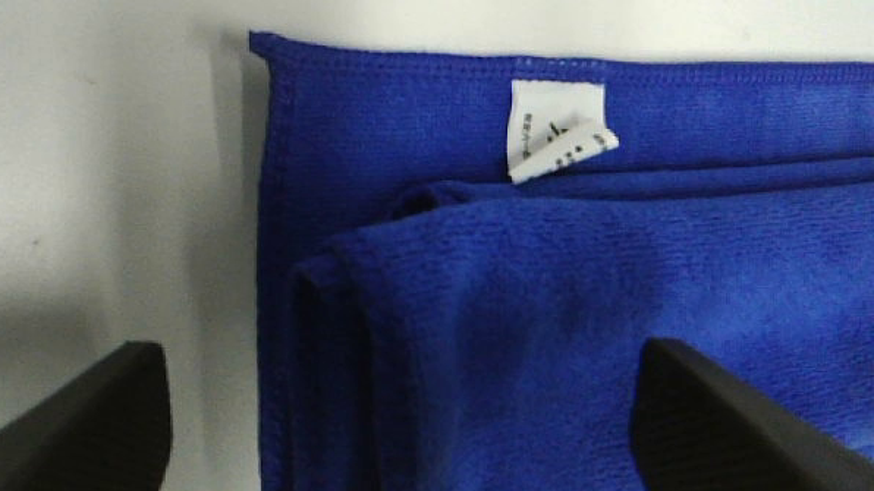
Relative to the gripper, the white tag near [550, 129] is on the right.
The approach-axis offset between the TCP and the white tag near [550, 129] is 0.07 meters.
